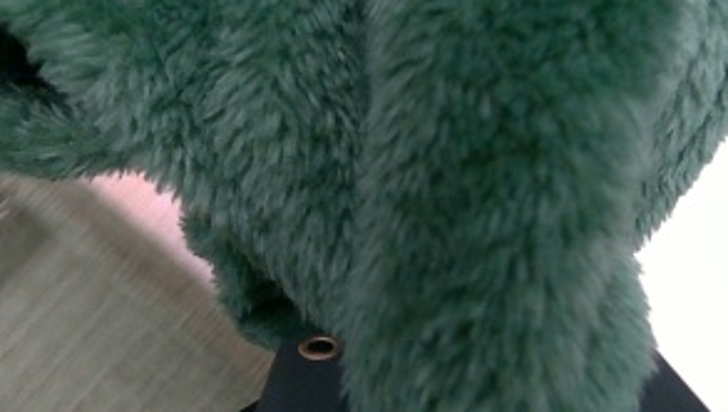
If I'm looking through this camera, how far away is the spot at (224, 390) in cm?

Roughly 27.8 cm.

In this picture, how far from the camera is the spot at (286, 393) in cm?

Around 7.2 cm.

Tell me how much more distant the spot at (709, 237) is than the spot at (480, 83). Report lengths in cm.

I'd say 22.8 cm.

Depth reading at the spot at (50, 304) in cm?

That's 30.0 cm.

is the spot at (724, 170) closer than 15 cm to the camera

nope

What's the depth of the spot at (244, 353) in this frame in cm?

About 28.4 cm.

